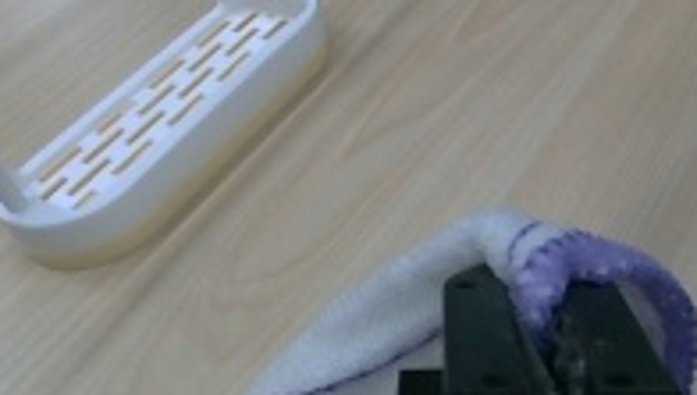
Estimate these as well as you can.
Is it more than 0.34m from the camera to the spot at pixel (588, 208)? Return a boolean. False
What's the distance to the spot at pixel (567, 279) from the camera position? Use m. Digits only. 0.105
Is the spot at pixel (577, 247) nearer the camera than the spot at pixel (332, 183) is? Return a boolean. True
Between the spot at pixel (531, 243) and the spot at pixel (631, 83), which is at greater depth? spot at pixel (631, 83)
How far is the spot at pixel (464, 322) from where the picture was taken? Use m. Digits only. 0.093
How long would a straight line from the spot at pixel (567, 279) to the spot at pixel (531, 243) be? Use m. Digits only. 0.010
